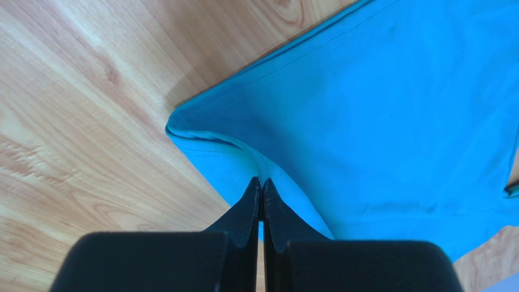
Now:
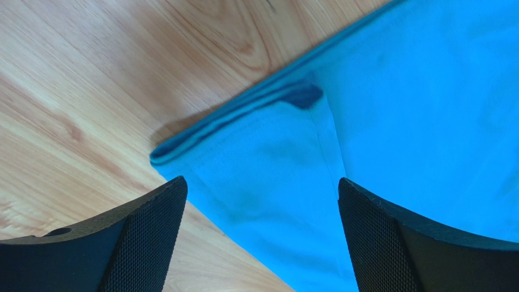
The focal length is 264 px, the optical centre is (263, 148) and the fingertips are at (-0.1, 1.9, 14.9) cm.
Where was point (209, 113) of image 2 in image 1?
[242, 65]
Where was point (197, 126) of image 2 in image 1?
[231, 77]
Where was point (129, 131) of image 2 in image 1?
[164, 77]
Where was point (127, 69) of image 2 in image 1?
[173, 10]
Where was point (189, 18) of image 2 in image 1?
out of view
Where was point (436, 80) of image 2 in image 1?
[440, 53]
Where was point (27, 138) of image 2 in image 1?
[65, 75]
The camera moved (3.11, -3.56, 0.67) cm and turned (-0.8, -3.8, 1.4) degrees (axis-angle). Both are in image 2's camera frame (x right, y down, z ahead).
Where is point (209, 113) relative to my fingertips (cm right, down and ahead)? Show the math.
In image 1: (242, 65)
Lens distortion: small
Corrected for the turn = (242, 65) rotated by (0.8, 3.8, -1.4) degrees = (257, 62)
Parallax in y = 62 − 113 = -51 px
Pixels from centre = 62 − 148 = -86 px
Depth = (focal length × move down − pixels from centre × move ahead) / parallax = (264 × (-3.56) − (-86) × 0.67) / (-51) = (-939.84 − (-57.62)) / (-51) = -882.22 / (-51) = 17.3 cm
Right of the camera = (x − centre x) × depth / focal length = (209 − 263) × 17.3 / 264 = -3.5 cm
Down from the camera = (y − centre y) × depth / focal length = (113 − 148) × 17.3 / 264 = -2.3 cm
From the fingertips = (right, down, depth) − fingertips = (-3.5, -2.3, 17.3) − (-0.1, 1.9, 14.9) = (-3.4, -4.2, 2.4) cm
Between the fingers? no
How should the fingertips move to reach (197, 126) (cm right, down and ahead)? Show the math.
In image 1: (231, 77)
Lens distortion: small
Corrected for the turn = (231, 77) rotated by (0.8, 3.8, -1.4) degrees = (247, 74)
Parallax in y = 74 − 126 = -52 px
Pixels from centre = 74 − 148 = -74 px
Depth = (focal length × move down − pixels from centre × move ahead) / parallax = (264 × (-3.56) − (-74) × 0.67) / (-52) = (-939.84 − (-49.58)) / (-52) = -890.26 / (-52) = 17.1 cm
Right of the camera = (x − centre x) × depth / focal length = (197 − 263) × 17.1 / 264 = -4.3 cm
Down from the camera = (y − centre y) × depth / focal length = (126 − 148) × 17.1 / 264 = -1.4 cm
From the fingertips = (right, down, depth) − fingertips = (-4.3, -1.4, 17.1) − (-0.1, 1.9, 14.9) = (-4.2, -3.3, 2.2) cm
Between the fingers? no
